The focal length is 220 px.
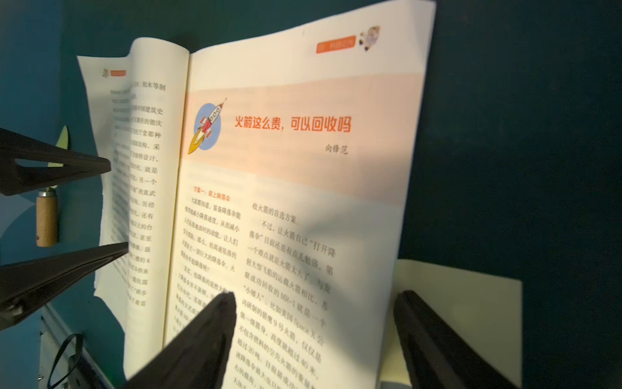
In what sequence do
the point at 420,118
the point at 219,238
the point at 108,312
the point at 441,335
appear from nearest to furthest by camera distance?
the point at 441,335 → the point at 420,118 → the point at 219,238 → the point at 108,312

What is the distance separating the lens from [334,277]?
0.366 feet

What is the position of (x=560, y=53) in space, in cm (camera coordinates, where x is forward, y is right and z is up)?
(7.6, 8.7, 4.3)

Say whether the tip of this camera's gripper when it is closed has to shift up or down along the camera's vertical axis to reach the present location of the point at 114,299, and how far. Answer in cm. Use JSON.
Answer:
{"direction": "down", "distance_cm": 6.6}

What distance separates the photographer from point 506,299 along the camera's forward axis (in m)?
0.081

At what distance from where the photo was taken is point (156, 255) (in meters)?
0.176

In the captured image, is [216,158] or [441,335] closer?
[441,335]

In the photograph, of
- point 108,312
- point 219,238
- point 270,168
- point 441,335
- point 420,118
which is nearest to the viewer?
point 441,335

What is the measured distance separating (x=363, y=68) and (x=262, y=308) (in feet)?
0.454

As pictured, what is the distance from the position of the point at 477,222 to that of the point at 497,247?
1.0 centimetres

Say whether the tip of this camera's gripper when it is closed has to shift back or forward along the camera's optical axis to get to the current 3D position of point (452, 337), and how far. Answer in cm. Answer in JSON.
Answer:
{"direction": "back", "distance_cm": 2.8}

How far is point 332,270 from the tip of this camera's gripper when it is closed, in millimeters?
22

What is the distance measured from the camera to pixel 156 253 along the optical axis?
0.577 feet

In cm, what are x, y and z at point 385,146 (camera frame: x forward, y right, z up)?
(10.1, 3.5, 1.8)

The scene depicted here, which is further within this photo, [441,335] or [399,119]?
[399,119]

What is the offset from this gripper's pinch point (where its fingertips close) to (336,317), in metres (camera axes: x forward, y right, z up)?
(0.016, 0.012, -0.011)

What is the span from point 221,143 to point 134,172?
7.9 centimetres

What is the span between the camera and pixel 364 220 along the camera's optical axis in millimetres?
105

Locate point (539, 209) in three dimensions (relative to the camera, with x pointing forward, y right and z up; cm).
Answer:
(7.7, 8.1, -0.8)

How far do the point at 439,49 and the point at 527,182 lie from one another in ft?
0.197

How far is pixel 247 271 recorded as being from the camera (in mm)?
140

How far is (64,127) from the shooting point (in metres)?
0.365

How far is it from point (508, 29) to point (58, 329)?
24.08 inches

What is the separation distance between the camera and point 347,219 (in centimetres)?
10.9

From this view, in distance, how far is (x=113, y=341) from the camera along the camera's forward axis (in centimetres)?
24.5

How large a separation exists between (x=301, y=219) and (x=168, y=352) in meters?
0.073
